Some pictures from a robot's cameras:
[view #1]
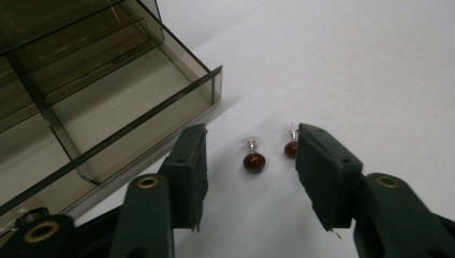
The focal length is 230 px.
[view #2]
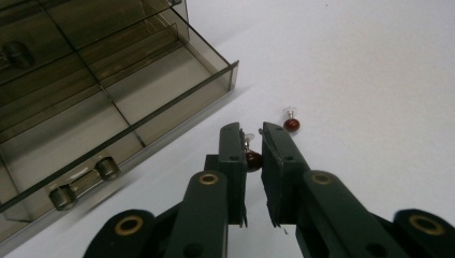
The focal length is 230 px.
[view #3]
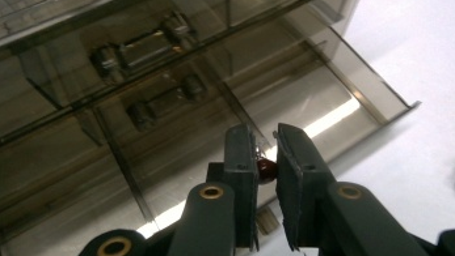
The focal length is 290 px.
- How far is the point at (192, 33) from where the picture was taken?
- The camera is 96 mm from the point at (192, 33).
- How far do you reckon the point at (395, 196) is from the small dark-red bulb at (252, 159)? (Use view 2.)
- Straight line: 117 mm.
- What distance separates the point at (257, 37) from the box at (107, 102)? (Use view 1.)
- I get 109 mm.
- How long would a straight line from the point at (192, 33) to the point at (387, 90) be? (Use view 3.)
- Looks like 116 mm.
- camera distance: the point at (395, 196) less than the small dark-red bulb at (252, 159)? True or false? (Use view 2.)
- False
